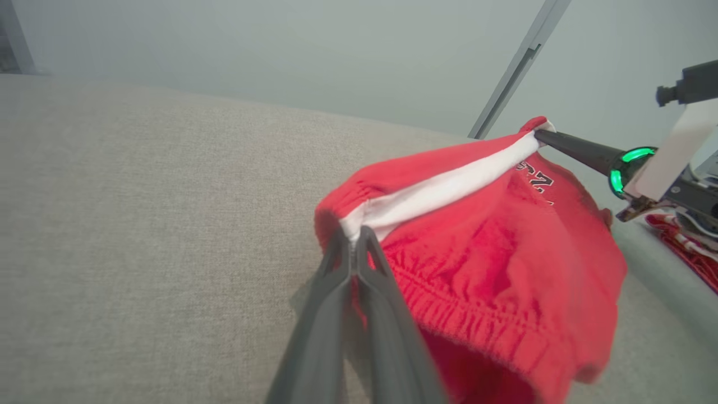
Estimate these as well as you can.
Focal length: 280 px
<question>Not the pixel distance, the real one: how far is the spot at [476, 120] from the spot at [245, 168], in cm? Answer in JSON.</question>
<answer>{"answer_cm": 73.7}</answer>
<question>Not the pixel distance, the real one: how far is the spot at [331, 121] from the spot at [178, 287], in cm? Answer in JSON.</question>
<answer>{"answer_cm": 23.8}</answer>
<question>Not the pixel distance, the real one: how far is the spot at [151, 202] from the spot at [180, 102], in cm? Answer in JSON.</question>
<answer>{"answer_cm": 14.7}</answer>
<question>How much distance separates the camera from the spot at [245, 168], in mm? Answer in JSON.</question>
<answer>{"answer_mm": 198}</answer>
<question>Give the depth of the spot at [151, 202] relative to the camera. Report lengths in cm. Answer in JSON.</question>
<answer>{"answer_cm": 15.3}</answer>
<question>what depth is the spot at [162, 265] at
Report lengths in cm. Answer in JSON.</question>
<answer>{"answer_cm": 12.8}</answer>
